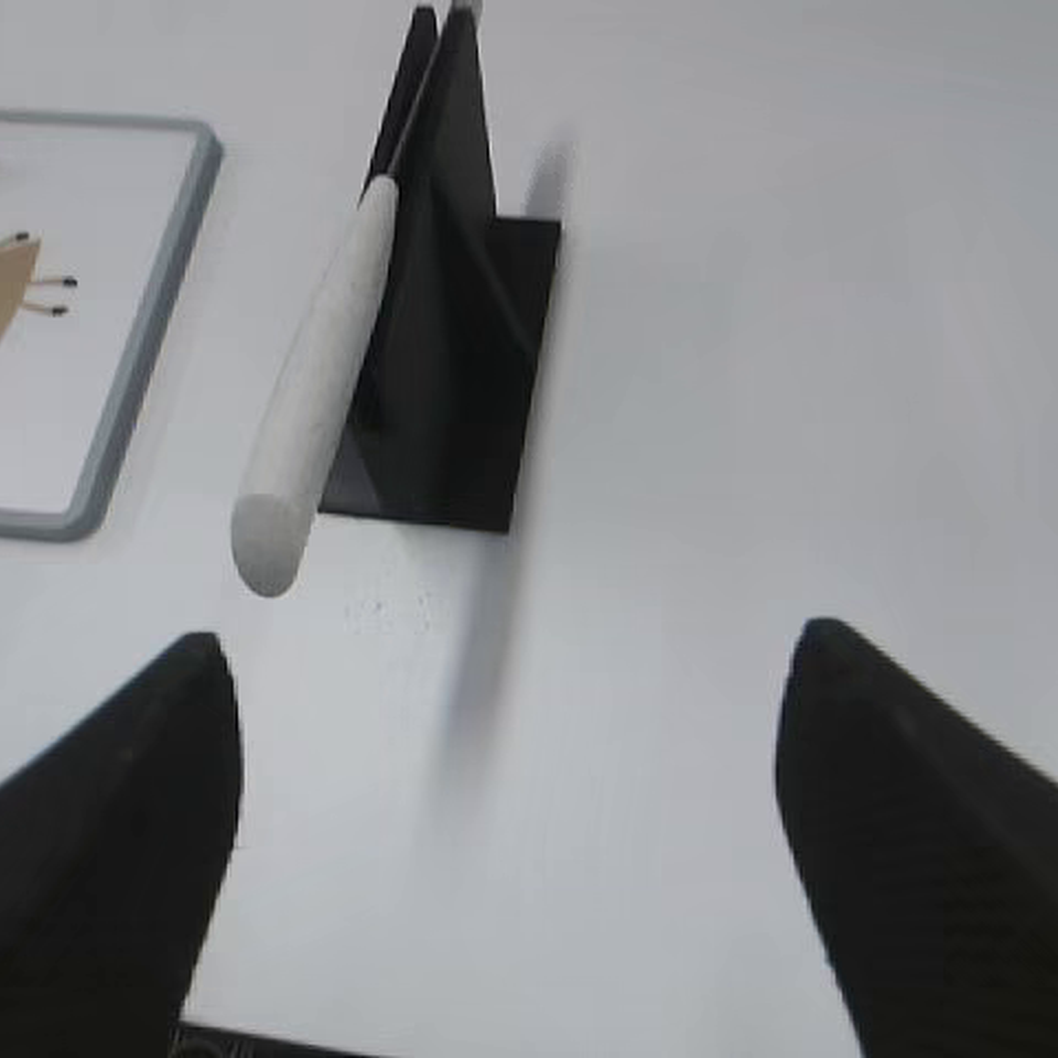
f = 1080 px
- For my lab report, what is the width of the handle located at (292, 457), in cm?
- Maybe 1.9 cm.
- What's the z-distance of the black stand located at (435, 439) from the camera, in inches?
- About 15.8 in from the camera.
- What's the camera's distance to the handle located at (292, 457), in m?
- Maybe 0.270 m.
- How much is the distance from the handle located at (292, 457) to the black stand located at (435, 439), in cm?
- approx 13.3 cm
